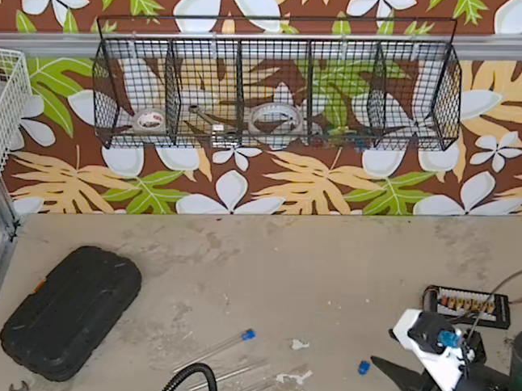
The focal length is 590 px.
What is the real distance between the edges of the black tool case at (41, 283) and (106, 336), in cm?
15.8
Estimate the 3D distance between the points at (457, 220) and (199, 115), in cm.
58.7
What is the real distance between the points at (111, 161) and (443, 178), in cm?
66.3
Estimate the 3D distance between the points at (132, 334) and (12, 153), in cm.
43.1
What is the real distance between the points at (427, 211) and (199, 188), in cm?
48.2
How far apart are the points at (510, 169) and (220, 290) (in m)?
0.62
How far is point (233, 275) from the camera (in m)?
1.15
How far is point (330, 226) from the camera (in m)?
1.23
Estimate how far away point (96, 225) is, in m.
1.25
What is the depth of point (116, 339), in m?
1.05
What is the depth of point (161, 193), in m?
1.22
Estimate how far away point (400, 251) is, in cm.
120.3
